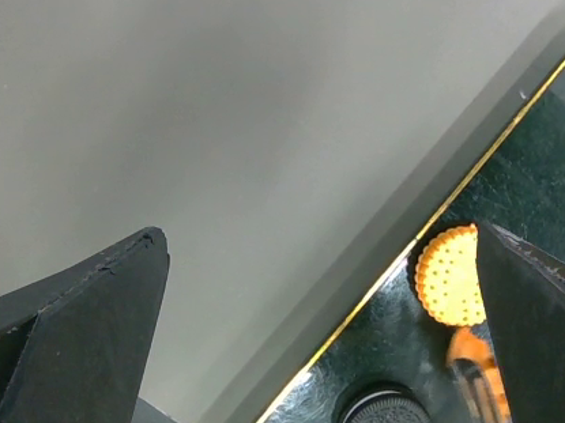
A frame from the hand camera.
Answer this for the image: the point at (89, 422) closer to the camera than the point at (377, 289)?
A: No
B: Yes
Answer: B
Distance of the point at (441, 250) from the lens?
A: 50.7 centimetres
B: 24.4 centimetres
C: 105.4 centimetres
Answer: B
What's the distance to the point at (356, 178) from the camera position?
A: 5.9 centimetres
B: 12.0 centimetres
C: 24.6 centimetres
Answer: C
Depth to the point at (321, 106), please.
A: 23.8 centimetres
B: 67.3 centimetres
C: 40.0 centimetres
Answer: A
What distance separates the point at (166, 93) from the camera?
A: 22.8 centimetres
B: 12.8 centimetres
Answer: A
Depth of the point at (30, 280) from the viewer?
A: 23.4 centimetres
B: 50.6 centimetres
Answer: A
